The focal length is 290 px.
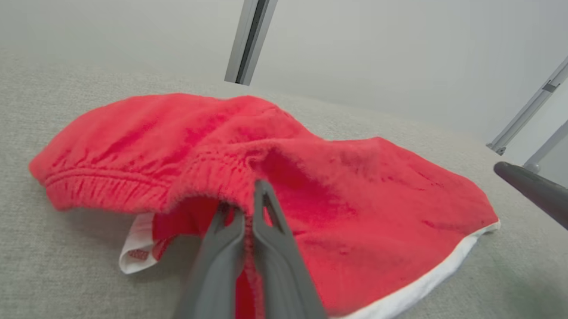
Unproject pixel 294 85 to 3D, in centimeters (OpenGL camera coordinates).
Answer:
(2.8, 19.7, -79.5)

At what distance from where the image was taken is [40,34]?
53.4 centimetres

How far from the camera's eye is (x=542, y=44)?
37.92 inches

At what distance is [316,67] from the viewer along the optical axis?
779 millimetres

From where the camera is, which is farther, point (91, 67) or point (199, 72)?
point (199, 72)

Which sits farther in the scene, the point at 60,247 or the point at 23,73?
the point at 23,73

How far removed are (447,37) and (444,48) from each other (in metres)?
0.029

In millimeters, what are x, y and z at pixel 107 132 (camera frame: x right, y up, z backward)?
(-89, 14, -140)

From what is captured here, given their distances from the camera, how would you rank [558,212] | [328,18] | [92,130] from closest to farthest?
[92,130], [558,212], [328,18]

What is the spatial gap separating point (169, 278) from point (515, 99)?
131.5cm

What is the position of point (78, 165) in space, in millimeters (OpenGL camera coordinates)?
(-96, -3, -128)

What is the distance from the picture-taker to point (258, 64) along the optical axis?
2.401 ft

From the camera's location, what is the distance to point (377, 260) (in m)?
0.197

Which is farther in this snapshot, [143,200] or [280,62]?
[280,62]

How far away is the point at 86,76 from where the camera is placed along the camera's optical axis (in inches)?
11.15

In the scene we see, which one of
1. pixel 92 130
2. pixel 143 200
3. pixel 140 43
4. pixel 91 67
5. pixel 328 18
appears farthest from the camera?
pixel 328 18

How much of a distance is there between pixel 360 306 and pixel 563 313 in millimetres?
219

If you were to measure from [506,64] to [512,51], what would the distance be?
0.135 feet

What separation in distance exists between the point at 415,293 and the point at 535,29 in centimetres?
108.5

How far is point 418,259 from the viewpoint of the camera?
0.721 feet

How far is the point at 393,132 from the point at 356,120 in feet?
0.188

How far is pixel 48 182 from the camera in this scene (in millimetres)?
132

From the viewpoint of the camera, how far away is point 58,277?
0.429 ft
